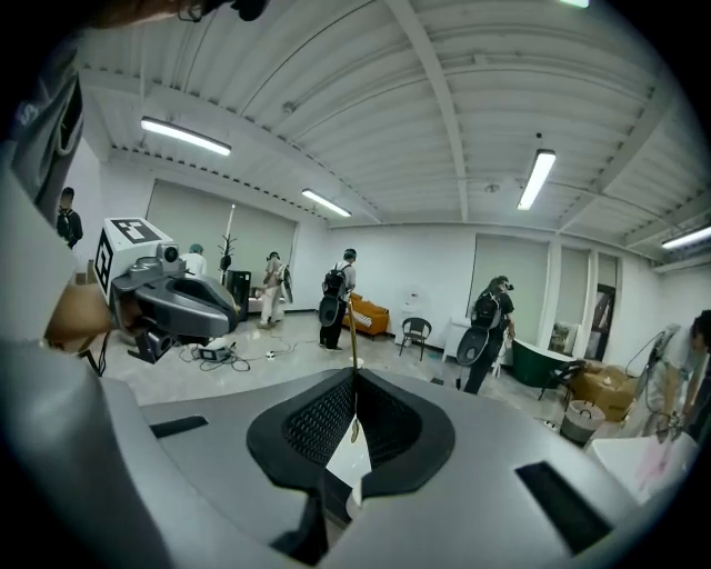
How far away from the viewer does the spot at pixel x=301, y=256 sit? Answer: 166.9 inches.
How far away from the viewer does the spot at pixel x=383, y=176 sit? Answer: 88.1 inches.
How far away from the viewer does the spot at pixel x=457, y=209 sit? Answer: 107.1 inches.
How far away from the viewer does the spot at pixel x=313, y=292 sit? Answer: 184.6 inches.
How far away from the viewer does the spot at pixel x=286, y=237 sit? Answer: 153.3 inches.
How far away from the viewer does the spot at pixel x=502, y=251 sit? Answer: 102.1 inches.
